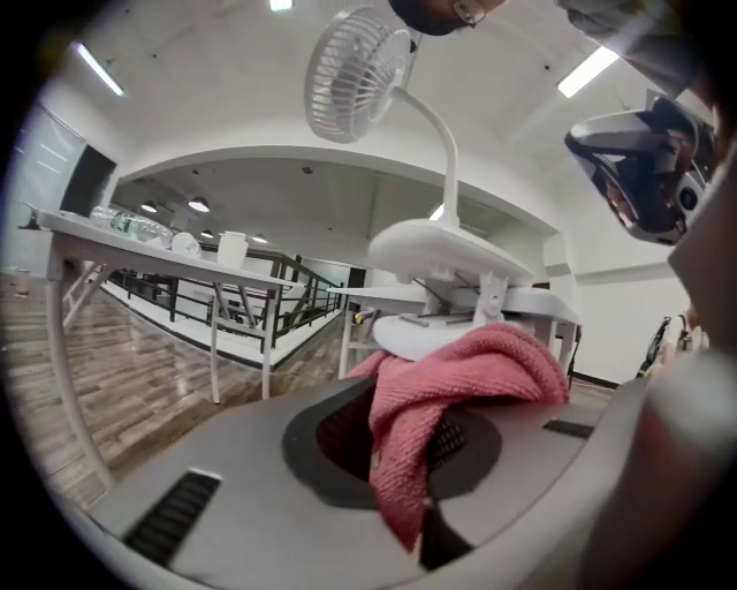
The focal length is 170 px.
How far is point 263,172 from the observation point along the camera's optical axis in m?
3.002

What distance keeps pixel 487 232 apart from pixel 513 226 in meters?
0.809

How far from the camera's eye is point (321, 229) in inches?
224.92

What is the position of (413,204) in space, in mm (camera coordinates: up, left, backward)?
(2159, -779, -4248)

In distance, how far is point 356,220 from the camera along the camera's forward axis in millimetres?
5351

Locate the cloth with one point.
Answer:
(462,375)

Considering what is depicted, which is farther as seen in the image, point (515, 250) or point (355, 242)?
point (355, 242)

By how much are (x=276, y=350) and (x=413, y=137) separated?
265.4cm

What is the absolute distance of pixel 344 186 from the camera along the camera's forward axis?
3.771 metres

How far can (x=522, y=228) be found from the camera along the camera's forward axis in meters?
2.731

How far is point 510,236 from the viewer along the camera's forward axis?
3.043 meters

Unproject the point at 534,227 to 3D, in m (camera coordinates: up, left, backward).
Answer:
(0.848, -2.163, -1.934)

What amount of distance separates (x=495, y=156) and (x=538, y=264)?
1.896m

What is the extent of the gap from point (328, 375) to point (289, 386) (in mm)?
386

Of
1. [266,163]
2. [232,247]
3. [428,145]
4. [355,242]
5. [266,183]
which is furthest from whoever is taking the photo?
[355,242]

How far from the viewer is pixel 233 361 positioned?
112.1 cm

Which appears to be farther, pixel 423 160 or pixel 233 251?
pixel 423 160

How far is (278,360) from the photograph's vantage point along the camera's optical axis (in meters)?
1.277
